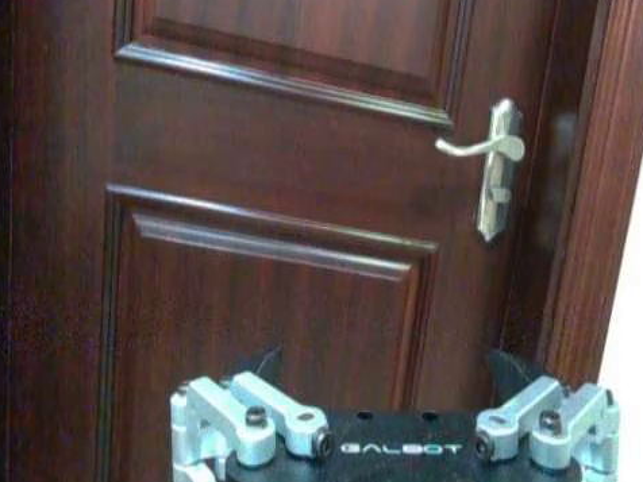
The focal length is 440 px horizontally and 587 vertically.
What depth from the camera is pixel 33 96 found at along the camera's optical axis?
59.8cm

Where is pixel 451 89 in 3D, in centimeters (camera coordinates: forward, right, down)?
(58.8, 18.0, -15.7)

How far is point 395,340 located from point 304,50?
0.34 m

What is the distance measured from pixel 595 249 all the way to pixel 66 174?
0.68 m

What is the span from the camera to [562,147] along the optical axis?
0.53m

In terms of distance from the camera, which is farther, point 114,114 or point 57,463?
point 57,463

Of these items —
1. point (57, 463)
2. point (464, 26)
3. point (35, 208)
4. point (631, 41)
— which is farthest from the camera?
point (57, 463)

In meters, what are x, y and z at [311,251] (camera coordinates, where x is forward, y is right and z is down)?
(0.630, -0.013, 0.011)

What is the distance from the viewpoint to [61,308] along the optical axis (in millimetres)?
649

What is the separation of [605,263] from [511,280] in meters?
0.14

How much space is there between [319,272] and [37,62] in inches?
16.37

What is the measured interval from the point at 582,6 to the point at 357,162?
0.32m

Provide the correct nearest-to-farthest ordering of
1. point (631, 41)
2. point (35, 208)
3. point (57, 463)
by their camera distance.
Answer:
point (631, 41) → point (35, 208) → point (57, 463)

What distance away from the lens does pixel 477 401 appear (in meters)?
0.67

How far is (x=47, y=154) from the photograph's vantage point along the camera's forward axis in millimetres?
612

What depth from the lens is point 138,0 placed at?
0.58 meters

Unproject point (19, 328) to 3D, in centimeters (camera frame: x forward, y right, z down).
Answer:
(65.4, -41.4, 9.0)

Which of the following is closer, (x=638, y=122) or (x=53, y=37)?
(x=638, y=122)

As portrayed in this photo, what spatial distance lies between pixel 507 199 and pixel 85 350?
0.61 meters

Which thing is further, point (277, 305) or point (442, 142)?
point (277, 305)

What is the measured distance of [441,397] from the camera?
0.67m

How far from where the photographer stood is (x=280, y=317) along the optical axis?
0.65 m

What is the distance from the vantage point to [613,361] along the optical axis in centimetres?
54.7
